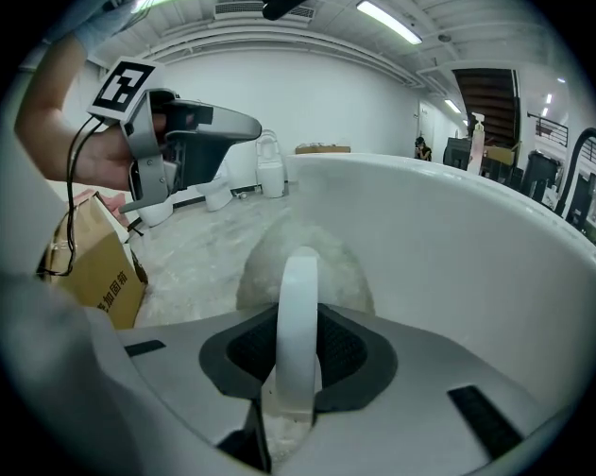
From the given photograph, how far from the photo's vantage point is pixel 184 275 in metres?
0.768

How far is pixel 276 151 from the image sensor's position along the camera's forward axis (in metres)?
2.014

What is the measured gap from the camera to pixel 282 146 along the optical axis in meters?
2.222

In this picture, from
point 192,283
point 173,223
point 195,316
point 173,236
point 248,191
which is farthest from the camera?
point 248,191

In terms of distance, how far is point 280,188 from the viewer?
6.300ft

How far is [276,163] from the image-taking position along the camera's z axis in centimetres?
192.3

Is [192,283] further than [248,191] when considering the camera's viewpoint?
No

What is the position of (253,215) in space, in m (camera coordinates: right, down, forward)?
(-0.466, -0.232, 1.457)

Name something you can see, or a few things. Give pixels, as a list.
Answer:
- curved white handle (297, 324)

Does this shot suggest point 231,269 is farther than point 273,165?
No

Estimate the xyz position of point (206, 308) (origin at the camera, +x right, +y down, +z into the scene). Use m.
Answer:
(-0.437, 0.337, 0.582)

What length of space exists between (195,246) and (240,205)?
928mm

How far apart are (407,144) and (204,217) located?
4862 mm

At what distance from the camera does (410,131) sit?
2.683 meters

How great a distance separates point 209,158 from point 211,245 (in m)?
1.078

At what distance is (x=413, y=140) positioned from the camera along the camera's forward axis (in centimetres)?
284.0

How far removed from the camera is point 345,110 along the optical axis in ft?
6.941

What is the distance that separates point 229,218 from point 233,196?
0.981 m
